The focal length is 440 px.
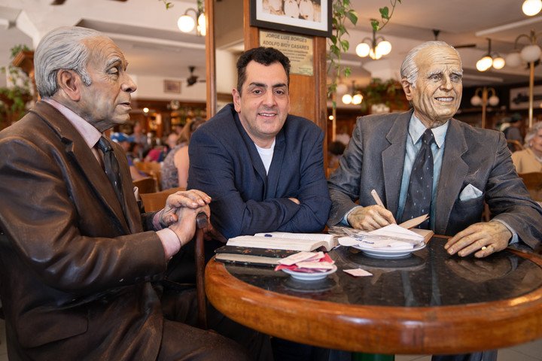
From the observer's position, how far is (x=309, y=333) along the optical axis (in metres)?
0.96

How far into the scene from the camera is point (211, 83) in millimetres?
3080

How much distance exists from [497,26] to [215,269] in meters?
9.53

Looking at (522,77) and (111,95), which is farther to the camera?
(522,77)

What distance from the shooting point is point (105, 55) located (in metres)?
1.35

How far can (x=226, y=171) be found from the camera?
1885 millimetres

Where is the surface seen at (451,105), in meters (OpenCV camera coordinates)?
(0.76, -0.32, 1.87)

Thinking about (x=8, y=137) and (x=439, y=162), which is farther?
(x=439, y=162)

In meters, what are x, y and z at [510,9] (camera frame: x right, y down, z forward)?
(4.13, -2.96, 7.66)

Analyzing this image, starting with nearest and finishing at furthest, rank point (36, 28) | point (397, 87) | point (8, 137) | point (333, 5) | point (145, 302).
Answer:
point (8, 137), point (145, 302), point (333, 5), point (36, 28), point (397, 87)

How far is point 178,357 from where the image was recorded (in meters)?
1.25

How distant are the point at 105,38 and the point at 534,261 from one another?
1511mm

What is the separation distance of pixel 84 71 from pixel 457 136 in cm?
153

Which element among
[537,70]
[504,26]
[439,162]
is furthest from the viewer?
[537,70]

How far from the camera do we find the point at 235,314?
108 cm

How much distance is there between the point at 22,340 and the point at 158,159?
25.5ft

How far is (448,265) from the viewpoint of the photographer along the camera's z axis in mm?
1327

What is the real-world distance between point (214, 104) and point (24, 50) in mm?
5161

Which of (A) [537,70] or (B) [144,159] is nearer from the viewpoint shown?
(B) [144,159]

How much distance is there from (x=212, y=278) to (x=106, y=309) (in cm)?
32

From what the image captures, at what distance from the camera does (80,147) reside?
1.26 meters

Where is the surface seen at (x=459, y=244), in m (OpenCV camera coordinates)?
(0.61, 0.21, 1.43)

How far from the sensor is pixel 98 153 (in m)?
1.42
